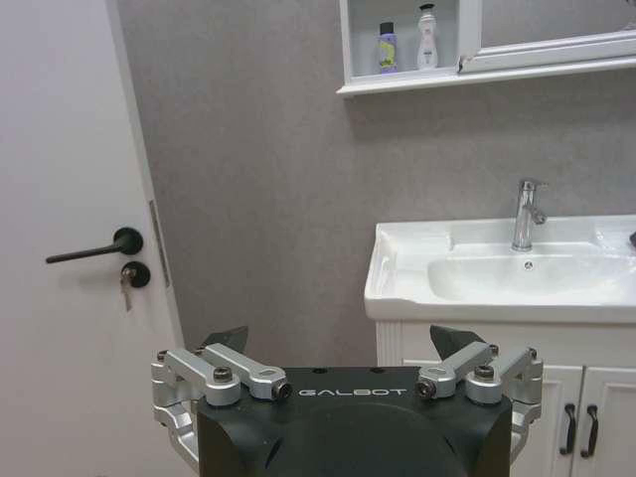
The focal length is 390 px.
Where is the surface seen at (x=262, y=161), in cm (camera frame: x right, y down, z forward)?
(-17.2, -24.6, 116.8)

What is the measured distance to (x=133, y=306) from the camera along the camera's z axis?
2.407ft

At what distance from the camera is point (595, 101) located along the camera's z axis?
975 millimetres

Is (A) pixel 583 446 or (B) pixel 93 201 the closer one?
(B) pixel 93 201

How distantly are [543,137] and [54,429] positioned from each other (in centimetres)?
134.3

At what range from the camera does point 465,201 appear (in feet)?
3.617

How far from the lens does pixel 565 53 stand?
86.1 centimetres

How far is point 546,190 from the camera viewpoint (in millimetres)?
1058

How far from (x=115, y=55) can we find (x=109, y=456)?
80.0 centimetres

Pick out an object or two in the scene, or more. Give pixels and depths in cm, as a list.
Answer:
- white bottle [426, 37]: 92.9 cm
- purple bottle [388, 48]: 95.5 cm

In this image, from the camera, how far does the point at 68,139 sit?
65.0cm

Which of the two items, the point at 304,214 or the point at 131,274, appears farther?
the point at 304,214

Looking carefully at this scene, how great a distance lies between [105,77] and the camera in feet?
2.056

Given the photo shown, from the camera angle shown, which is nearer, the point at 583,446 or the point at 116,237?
the point at 116,237

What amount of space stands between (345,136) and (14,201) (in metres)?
0.781

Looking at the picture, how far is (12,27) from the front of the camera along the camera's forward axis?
605 mm

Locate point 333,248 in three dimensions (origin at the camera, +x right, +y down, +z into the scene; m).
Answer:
(0.042, 0.018, 1.213)

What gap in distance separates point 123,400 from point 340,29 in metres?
1.032
